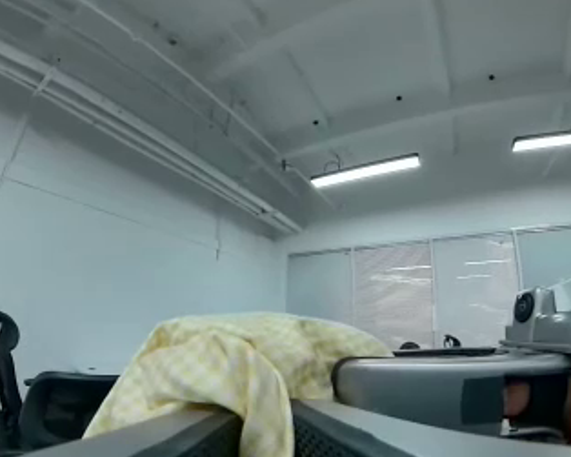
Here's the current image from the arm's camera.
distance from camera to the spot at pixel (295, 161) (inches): 159.6
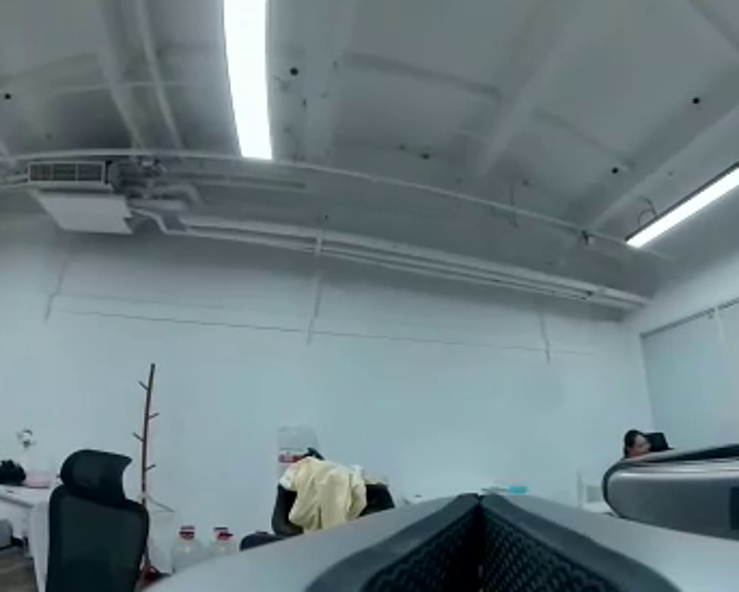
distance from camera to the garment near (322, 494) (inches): 26.0
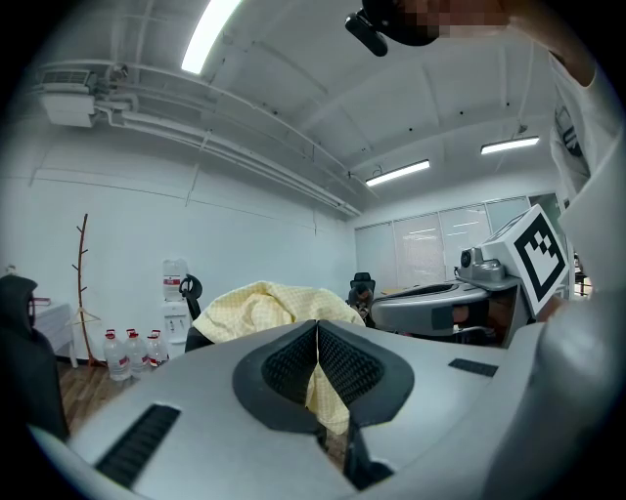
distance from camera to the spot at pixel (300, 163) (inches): 113.5
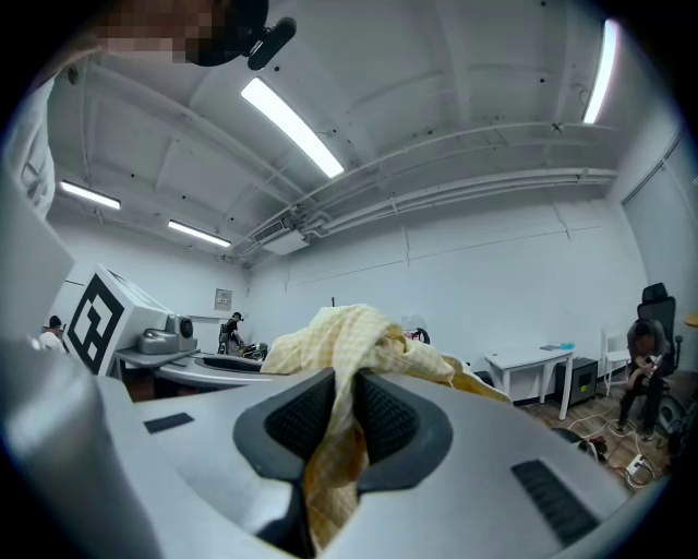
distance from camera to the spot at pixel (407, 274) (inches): 87.7
